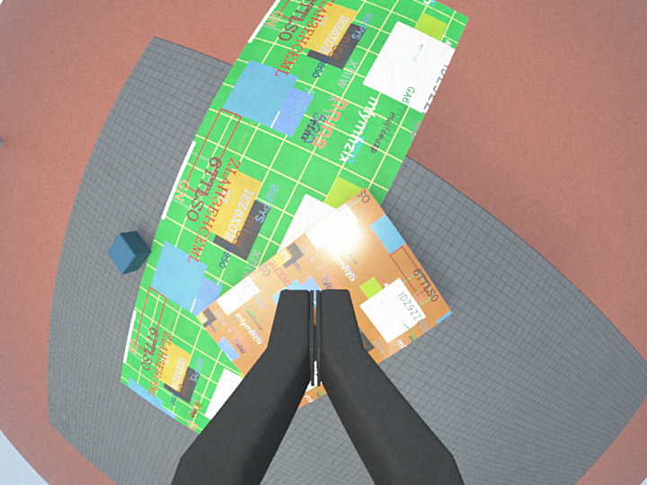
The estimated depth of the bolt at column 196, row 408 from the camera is 31.3 cm.
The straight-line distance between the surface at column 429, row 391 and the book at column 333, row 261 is 19.3 cm.
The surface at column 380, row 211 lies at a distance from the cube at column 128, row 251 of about 25.8 cm.
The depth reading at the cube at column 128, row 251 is 27.0 cm.
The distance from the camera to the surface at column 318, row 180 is 28.0 cm.
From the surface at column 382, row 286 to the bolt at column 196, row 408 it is 27.7 cm.
